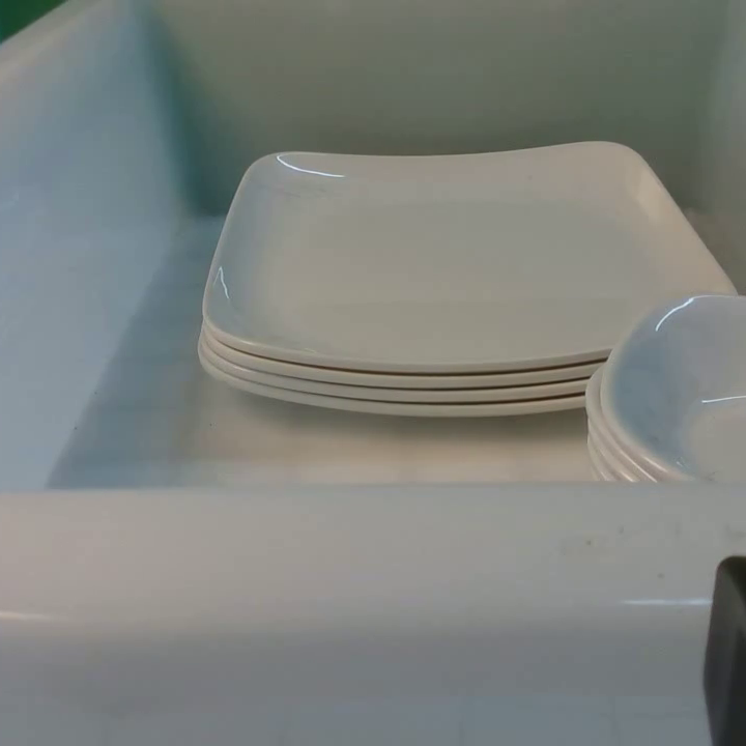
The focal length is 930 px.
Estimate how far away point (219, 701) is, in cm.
13.5
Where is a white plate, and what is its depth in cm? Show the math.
Pixel: (481, 262)
Opposite edges: (212, 269), (708, 251)
Apparent size = sqrt((708 - 212)^2 + (269 - 251)^2) = 496 px
Real size ≈ 24.5 cm
Distance from the camera = focal length * real size / apparent size = 930 * 24.5 / 496 = 45.9 cm
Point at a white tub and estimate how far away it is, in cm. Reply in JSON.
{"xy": [260, 607], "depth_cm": 13.0}
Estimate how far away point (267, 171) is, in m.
0.538
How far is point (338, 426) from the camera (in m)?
0.408
